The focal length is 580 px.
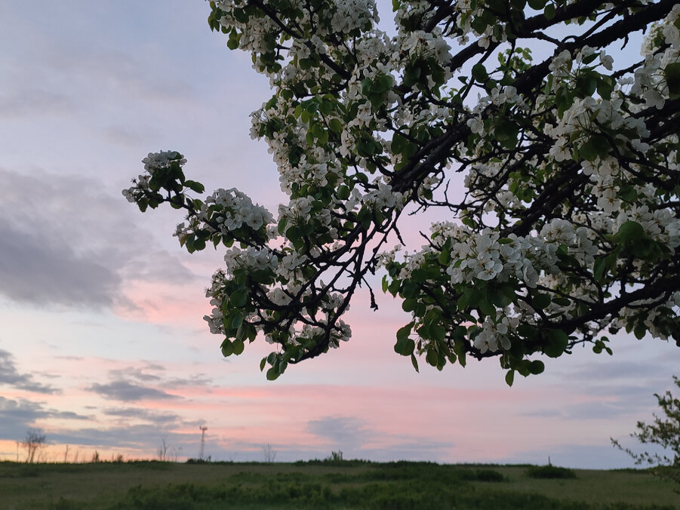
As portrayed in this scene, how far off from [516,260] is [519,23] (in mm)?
2957

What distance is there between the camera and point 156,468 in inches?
738

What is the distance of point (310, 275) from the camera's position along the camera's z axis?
5.62 m

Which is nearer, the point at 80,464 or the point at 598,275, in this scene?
the point at 598,275

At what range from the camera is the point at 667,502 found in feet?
41.9

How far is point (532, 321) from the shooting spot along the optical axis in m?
4.39

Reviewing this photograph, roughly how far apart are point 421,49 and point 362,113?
0.82 meters

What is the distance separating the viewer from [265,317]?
6.25 metres

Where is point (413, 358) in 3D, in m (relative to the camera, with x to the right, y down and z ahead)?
(0.58, 0.82, 4.60)

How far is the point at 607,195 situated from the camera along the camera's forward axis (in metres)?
5.12

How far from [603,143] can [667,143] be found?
411 cm

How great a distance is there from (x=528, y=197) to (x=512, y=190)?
0.30 meters

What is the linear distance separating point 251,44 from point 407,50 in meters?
3.09

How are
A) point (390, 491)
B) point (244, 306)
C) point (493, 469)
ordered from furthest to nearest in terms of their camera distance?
point (493, 469) → point (390, 491) → point (244, 306)

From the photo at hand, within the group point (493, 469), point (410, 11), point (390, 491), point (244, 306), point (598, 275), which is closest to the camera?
point (598, 275)

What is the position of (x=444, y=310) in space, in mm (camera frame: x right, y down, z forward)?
(806, 426, 4459)

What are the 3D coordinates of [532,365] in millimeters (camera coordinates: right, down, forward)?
(1408, 809, 4240)

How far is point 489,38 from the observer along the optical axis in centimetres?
573

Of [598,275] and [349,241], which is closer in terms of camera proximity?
[598,275]

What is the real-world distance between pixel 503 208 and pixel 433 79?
11.2 feet

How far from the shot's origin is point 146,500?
41.5 feet

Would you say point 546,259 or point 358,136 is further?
point 358,136

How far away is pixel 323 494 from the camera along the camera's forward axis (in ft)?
43.0
